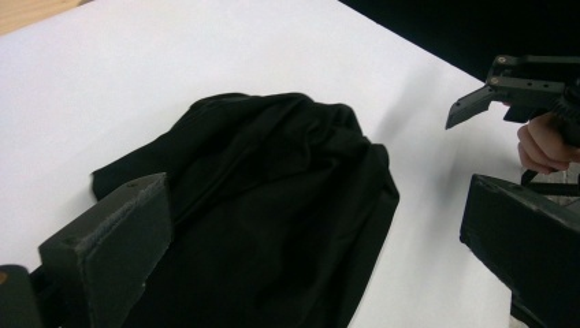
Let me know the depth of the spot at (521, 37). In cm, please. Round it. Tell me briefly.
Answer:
Estimated at 75 centimetres.
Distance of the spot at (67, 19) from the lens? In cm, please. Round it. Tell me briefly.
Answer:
Estimated at 30 centimetres.
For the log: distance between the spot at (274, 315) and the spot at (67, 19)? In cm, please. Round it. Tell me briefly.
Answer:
Close to 35 centimetres.
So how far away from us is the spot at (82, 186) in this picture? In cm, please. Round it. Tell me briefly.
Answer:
The depth is 22 centimetres.
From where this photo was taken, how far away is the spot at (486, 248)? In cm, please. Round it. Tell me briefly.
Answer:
Close to 8 centimetres.
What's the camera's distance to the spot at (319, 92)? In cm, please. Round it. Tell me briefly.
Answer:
Estimated at 33 centimetres.
